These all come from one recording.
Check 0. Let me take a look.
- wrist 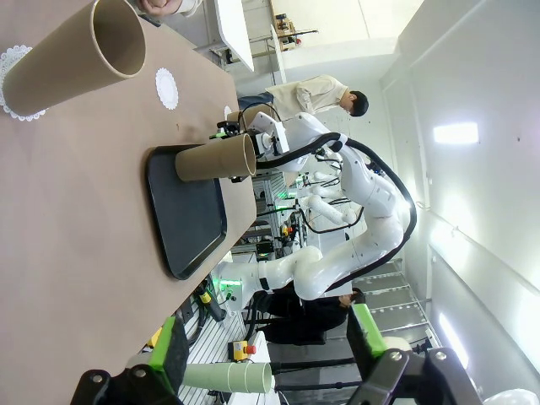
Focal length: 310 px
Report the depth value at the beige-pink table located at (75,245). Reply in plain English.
The distance between the lens and the beige-pink table located at (75,245) is 0.332 m.
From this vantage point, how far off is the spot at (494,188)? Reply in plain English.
The estimated depth of the spot at (494,188) from the camera is 2.278 m.
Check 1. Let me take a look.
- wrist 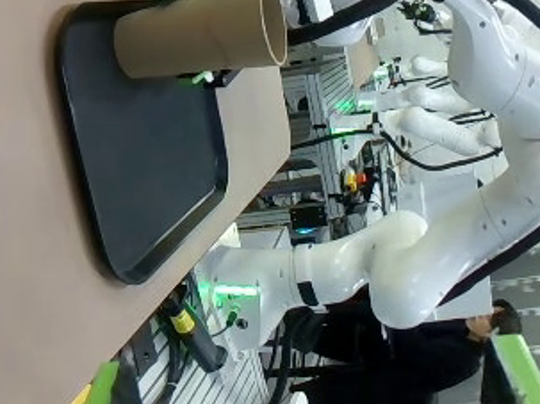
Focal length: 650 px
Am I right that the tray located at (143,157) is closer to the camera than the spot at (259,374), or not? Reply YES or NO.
YES
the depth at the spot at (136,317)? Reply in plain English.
The spot at (136,317) appears at a camera distance of 0.614 m.
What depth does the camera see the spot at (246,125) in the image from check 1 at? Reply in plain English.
The distance between the lens and the spot at (246,125) in the image from check 1 is 1.002 m.
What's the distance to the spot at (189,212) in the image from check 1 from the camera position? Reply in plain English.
The depth of the spot at (189,212) in the image from check 1 is 0.757 m.
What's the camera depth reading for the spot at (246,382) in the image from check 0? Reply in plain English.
From the lens, the spot at (246,382) in the image from check 0 is about 0.675 m away.
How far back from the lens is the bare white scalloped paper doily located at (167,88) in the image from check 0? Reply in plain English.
The camera is separated from the bare white scalloped paper doily located at (167,88) in the image from check 0 by 0.617 m.
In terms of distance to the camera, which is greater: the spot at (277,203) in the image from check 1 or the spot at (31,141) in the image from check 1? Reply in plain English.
Between the spot at (31,141) in the image from check 1 and the spot at (277,203) in the image from check 1, the one that lies farther from the camera is the spot at (277,203) in the image from check 1.
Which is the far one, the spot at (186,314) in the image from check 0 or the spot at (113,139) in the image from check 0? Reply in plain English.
When the spot at (186,314) in the image from check 0 and the spot at (113,139) in the image from check 0 are compared by camera distance, the farther is the spot at (186,314) in the image from check 0.
